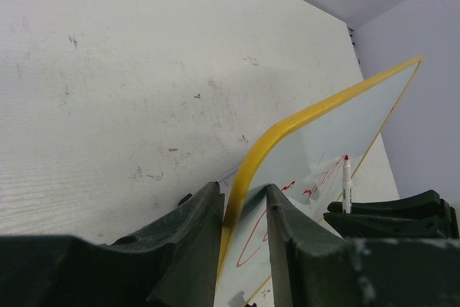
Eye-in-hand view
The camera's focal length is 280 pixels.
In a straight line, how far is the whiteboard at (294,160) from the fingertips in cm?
approximately 3.4 centimeters
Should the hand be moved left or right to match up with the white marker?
right
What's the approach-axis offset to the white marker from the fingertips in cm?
approximately 9.8 centimeters
